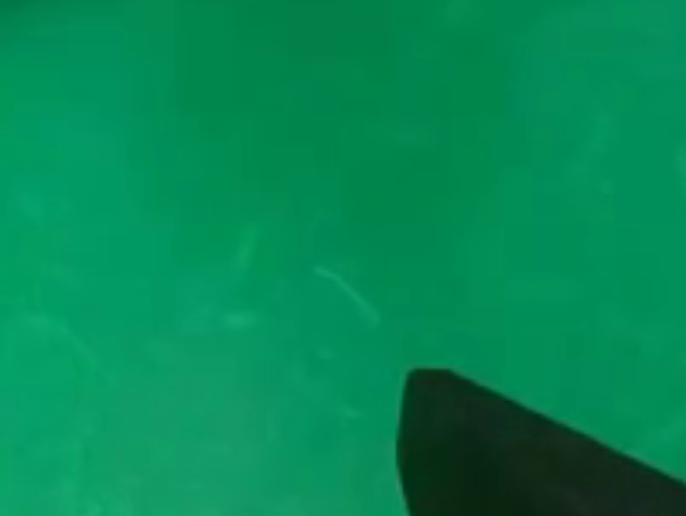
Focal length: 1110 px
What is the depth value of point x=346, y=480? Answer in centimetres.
Depth: 21 centimetres.

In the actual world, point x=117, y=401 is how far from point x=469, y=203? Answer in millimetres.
My estimate is 80 millimetres.

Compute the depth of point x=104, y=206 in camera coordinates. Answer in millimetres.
229 millimetres, roughly.

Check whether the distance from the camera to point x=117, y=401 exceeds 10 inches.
nope

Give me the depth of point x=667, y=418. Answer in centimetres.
The camera is 21 centimetres from point x=667, y=418.

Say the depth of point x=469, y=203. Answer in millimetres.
It's about 230 millimetres away.

